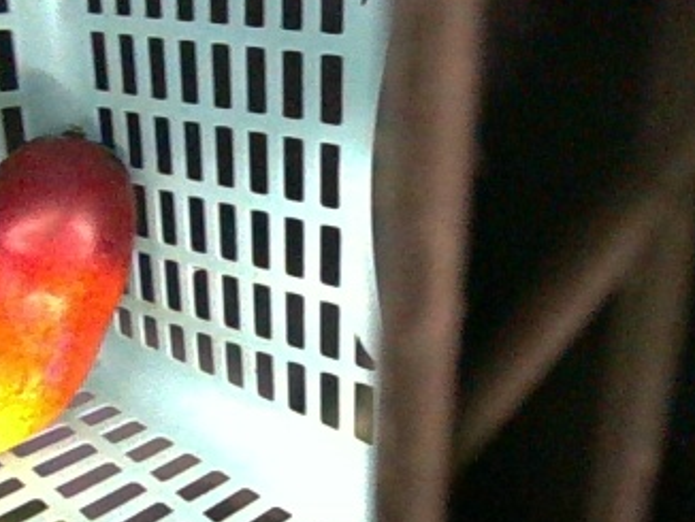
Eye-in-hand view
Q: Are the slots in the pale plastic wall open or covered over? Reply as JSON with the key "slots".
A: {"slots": "open"}
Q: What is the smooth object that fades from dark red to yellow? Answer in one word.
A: Mango
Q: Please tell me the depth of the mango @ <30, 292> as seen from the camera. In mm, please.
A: 279
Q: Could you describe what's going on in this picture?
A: A red, orange and yellow mango rests in a pale blue-white plastic basket with rectangular slots, and is cut off by the left edge of the view. On the right, blurry brownish bars, probably part of the gripper, stand out against a dark background.
